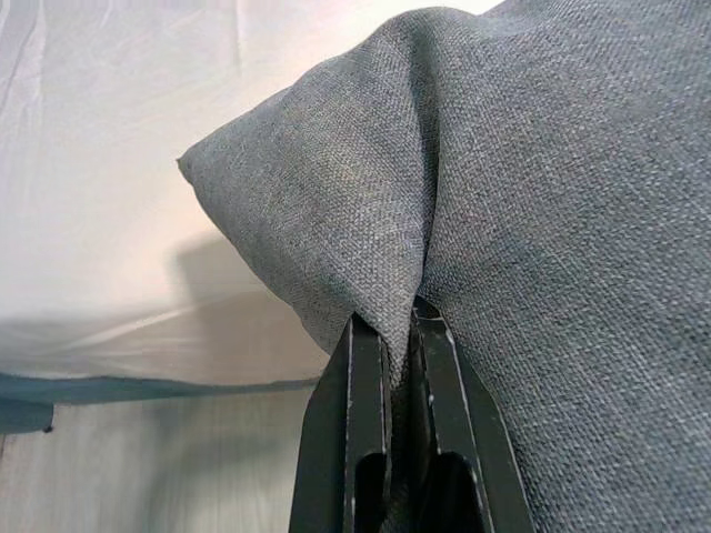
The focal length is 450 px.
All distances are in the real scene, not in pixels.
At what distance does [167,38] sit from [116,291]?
0.986 feet

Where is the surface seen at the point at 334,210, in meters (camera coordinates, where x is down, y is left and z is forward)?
(-0.012, 0.006, 0.105)

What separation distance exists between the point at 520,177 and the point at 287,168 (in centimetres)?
6.0

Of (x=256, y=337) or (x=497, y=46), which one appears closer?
(x=497, y=46)

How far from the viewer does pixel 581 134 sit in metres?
0.090

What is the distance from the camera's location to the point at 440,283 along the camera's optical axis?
99mm

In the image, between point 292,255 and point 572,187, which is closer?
point 572,187

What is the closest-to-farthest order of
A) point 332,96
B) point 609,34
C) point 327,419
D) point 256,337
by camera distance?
point 327,419 < point 609,34 < point 332,96 < point 256,337

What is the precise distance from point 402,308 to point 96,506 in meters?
0.799

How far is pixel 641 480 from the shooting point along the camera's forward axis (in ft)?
0.227

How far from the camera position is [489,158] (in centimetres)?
9.9

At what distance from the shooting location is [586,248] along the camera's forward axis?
84 millimetres

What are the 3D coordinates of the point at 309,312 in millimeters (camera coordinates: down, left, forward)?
(12, 12, 114)

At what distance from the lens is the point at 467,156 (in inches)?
3.96

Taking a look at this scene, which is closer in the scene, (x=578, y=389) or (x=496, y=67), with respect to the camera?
(x=578, y=389)

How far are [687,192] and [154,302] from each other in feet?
1.240

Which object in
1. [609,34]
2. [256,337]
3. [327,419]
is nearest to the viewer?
[327,419]

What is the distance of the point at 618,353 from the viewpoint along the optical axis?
3.04 inches

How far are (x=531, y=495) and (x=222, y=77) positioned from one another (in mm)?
493

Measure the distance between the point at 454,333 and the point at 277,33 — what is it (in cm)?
50.0

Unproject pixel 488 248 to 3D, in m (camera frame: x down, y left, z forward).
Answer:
(-0.003, -0.027, 0.095)

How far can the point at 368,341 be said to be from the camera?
86 millimetres

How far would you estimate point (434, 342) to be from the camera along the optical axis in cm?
8.6
